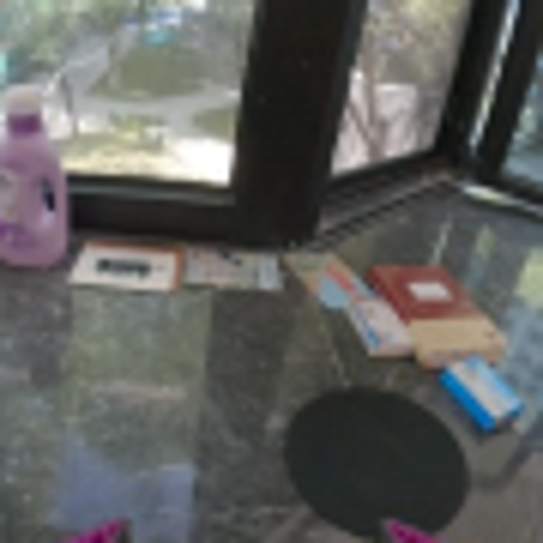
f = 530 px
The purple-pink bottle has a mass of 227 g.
### the depth at the point at (521, 286)? Report lengths in millimetres. Tell me briefly.
About 970 millimeters.

### Would you say the pink bottle at (27, 184) or the dark disc at (371, 455) is farther from the camera? Tell me briefly.
the pink bottle

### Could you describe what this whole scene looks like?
A dark, glossy stone-like surface sits beside dark-framed windows that look out on greenery and paths. A purple-pink bottle stands on the left, several flat items and small boxes lie along the back and right, and a black round shape lies near the front. Two magenta tips poke in at the bottom edge, probably the gripper's fingers.

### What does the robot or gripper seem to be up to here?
It seems to be approaching the items on the surface, perhaps to pick one up, though nothing is visibly being held yet.

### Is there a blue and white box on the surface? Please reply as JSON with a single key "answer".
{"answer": "yes"}

### Order the point at (449, 214) and the point at (268, 177) by distance to the camera: which is closest? Tell me briefly.
The point at (268, 177) is nearer.

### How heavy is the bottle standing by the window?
The bottle has a mass of 227 g.

### Does the camera see the point at (165, 449) from a shorter distance than the tan box at (455, 340)? Yes or no?
yes

